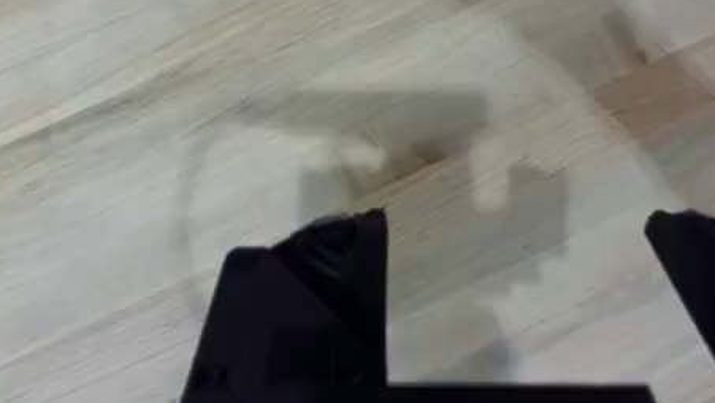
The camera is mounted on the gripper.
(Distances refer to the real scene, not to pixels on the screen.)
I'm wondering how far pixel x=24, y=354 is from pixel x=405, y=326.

10.6 inches.

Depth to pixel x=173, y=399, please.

16.8 inches.

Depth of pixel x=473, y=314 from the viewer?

16.6 inches.

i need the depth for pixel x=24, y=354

16.7 inches.

